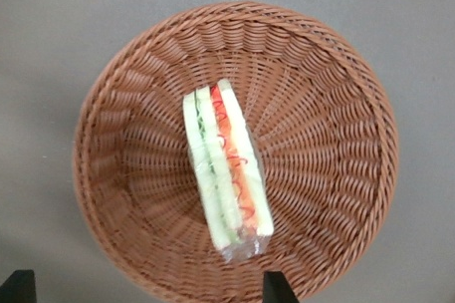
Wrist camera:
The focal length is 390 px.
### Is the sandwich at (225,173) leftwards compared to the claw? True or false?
false

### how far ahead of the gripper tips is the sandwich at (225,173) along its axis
about 14.4 centimeters

